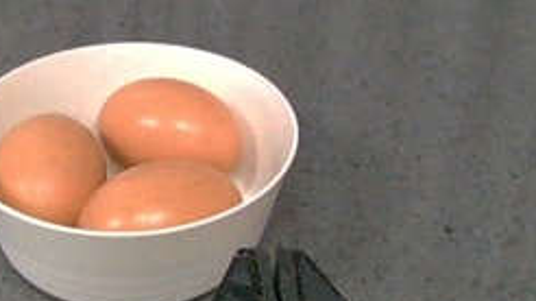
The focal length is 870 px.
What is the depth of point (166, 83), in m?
0.34
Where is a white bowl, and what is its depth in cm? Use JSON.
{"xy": [173, 265], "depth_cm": 27.2}
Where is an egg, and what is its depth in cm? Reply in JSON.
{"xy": [164, 193], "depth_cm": 28.0}
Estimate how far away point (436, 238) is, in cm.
32.7
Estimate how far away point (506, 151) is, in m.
0.38
